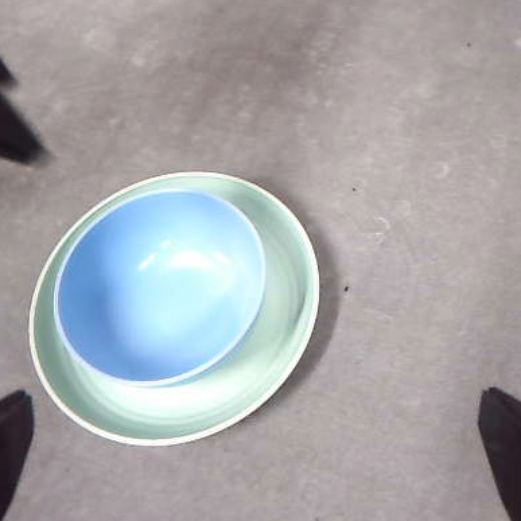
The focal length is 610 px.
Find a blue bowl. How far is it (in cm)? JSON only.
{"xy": [162, 279], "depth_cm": 44.0}
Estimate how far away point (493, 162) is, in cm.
44.4
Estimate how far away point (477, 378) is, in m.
0.375
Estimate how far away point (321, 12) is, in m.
0.545
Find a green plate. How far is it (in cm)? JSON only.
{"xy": [193, 409], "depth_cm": 39.5}
